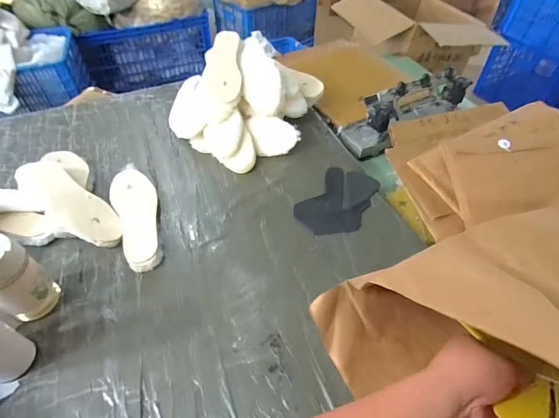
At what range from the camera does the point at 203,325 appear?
574 millimetres

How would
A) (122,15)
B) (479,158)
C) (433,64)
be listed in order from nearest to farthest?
(479,158) → (433,64) → (122,15)

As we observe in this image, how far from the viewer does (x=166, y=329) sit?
0.57 metres

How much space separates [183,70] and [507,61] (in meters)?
1.99

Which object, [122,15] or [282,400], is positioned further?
[122,15]

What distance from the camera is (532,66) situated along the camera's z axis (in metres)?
2.06

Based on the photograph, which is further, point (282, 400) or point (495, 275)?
point (282, 400)

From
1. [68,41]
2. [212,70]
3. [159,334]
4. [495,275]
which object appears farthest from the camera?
[68,41]

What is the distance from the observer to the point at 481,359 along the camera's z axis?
0.30m

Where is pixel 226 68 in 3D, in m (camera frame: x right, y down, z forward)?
(-0.128, -0.338, 0.824)

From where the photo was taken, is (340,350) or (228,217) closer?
(340,350)

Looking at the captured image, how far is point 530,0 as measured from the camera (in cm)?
185.3

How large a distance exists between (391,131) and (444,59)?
747 mm

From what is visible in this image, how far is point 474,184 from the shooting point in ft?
2.19

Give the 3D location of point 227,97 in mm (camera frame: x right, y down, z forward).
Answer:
(-121, -259, 796)

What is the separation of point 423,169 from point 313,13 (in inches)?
71.69

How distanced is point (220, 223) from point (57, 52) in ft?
4.50

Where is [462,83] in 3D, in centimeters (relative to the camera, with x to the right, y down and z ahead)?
(46.0, -31.6, 86.2)

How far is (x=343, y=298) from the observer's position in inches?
16.83

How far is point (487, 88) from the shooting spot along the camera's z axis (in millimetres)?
2257

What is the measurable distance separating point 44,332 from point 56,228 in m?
0.21

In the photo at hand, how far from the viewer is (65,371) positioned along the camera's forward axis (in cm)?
53.1

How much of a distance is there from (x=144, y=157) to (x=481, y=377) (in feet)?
2.60
